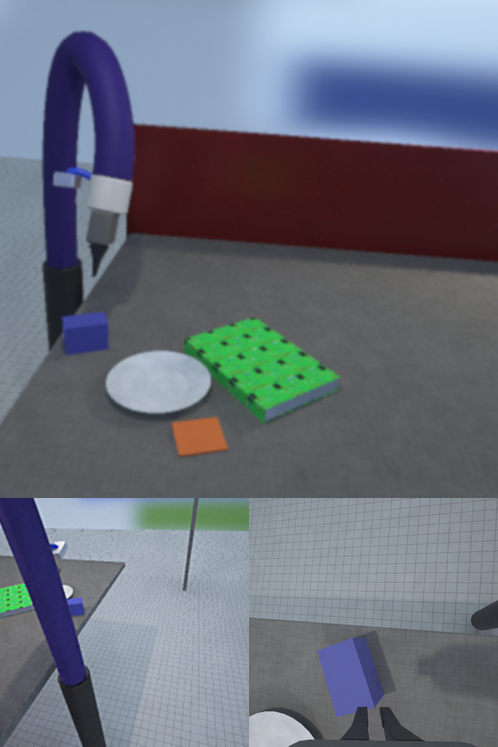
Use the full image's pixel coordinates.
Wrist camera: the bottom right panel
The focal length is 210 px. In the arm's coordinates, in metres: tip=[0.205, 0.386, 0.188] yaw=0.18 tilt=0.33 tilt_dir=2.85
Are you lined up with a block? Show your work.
Block: at (350, 676)
Spot straight below the gripper: (395, 679)
Error right in the image ≈ -0.041 m
Error up in the image ≈ 0.010 m
Image right, in the arm's axes = (cos(yaw), sin(yaw)) = (cos(0.18), sin(0.18)) = (0.984, 0.179)
Image up, in the arm's axes = (-sin(yaw), cos(yaw)) = (-0.179, 0.984)
Move = error right × image right + error up × image up = -0.041 × (0.984, 0.179) + 0.010 × (-0.179, 0.984) = (-0.042, 0.003) m
New position = tip + move = (0.205, 0.386) + (-0.042, 0.003) = (0.163, 0.389) m
Length of the move = √((-0.042)² + 0.003²) = 0.042 m
Lined up (within 0.02 m)? 0.042 ≥ 0.02, so no
